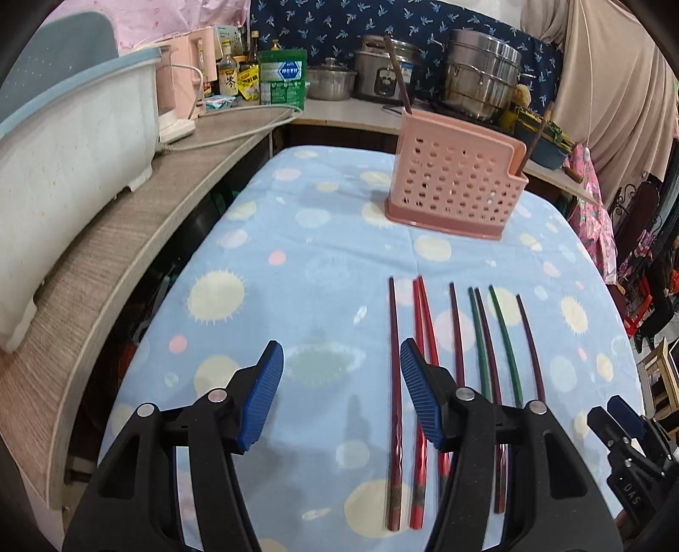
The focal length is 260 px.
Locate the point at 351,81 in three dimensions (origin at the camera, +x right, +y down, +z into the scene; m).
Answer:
(0.038, -0.657, 0.706)

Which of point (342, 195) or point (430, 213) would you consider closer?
point (430, 213)

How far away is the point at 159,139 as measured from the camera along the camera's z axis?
1.049 ft

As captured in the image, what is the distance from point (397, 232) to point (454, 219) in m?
0.084

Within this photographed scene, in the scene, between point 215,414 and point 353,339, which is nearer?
point 215,414

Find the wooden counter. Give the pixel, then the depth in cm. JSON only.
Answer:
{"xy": [127, 238], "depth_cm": 19.8}

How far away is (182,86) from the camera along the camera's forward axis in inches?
15.60

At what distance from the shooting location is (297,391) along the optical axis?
0.189 metres

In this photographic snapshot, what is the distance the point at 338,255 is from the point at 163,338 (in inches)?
8.11

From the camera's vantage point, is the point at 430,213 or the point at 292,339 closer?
the point at 292,339

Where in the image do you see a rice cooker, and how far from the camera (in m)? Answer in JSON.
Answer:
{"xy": [386, 72], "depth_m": 0.666}

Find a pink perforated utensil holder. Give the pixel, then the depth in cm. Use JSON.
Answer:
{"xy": [454, 187], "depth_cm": 28.9}

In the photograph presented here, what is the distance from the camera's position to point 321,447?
0.527 ft

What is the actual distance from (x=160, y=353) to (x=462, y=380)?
0.897 ft

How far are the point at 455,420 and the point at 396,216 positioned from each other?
0.307 m

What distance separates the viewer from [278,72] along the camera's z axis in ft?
1.570

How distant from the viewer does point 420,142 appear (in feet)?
0.852

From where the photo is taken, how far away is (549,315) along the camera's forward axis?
25.0 cm

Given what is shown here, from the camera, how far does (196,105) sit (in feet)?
1.541

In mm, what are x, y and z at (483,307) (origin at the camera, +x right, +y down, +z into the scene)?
(157, 35, 254)
